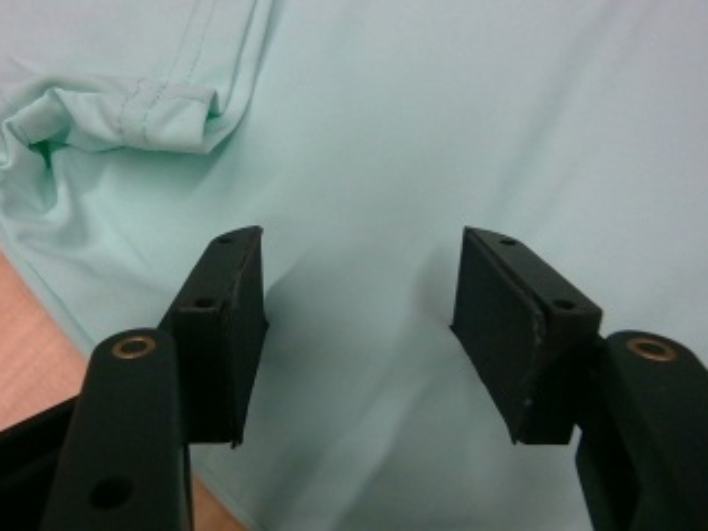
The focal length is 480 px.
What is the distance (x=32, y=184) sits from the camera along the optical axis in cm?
10.3

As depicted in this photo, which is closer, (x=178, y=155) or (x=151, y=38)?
(x=178, y=155)

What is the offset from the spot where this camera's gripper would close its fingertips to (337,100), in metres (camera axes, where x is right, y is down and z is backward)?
(-0.007, -0.050, -0.008)

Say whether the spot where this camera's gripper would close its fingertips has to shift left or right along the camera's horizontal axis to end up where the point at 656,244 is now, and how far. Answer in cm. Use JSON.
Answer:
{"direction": "right", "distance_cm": 6.3}

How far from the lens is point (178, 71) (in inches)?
4.91

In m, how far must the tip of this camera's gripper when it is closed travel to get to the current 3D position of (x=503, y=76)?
0.070

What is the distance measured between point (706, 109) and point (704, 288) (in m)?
0.054

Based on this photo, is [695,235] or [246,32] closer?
[695,235]

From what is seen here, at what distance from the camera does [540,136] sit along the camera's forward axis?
12.1 centimetres

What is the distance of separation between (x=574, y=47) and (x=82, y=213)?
0.133 meters

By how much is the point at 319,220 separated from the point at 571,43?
3.54 inches

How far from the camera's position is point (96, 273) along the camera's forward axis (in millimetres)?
96

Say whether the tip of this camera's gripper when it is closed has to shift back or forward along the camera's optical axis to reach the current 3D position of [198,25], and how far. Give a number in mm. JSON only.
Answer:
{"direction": "forward", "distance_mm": 19}

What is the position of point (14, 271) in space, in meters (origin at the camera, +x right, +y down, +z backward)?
(-0.080, 0.001, -0.108)

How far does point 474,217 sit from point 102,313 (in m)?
0.081

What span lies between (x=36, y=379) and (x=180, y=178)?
54 mm

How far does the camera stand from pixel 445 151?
0.117 metres

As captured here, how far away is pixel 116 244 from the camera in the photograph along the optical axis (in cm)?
9.9

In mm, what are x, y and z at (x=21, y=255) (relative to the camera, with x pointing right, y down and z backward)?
(-76, -2, -104)

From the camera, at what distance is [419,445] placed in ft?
0.282

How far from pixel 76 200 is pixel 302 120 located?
56mm

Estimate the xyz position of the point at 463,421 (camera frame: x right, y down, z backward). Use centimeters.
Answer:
(2.0, 2.8, -8.8)

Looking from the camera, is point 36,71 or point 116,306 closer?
point 116,306

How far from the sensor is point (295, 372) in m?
0.090

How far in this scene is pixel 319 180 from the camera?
0.360 ft
